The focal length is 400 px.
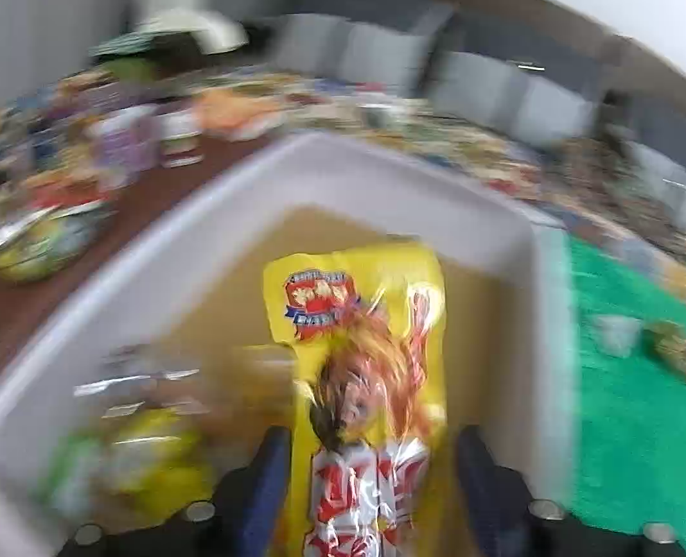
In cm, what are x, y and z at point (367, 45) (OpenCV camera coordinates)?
(6.9, -80.8, 118.8)

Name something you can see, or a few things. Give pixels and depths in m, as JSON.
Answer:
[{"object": "long yellow snack packet", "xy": [367, 406], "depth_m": 0.109}, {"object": "open white box", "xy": [553, 303], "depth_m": 0.300}, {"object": "brown table", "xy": [45, 291], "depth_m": 0.440}]

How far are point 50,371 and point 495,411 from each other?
35.0 cm

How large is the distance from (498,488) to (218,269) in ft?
1.159

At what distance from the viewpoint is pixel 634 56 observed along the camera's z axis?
0.969m

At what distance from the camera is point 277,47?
50.82 inches

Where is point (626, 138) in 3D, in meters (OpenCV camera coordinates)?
(0.934, -0.518, 1.028)

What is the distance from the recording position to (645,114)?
0.987m

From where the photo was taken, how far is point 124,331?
0.872 feet

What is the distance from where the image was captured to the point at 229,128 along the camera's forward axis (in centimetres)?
79.7

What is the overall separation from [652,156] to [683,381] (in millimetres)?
1012

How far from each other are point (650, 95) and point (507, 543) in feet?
5.246

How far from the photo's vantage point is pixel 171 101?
0.709 meters

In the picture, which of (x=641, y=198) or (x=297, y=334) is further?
(x=641, y=198)

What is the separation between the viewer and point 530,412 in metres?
0.236

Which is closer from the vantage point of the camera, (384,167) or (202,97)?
(384,167)

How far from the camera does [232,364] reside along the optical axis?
1.038 ft

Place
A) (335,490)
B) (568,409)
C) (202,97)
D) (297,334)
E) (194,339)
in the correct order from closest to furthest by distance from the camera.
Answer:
(335,490) → (297,334) → (568,409) → (194,339) → (202,97)
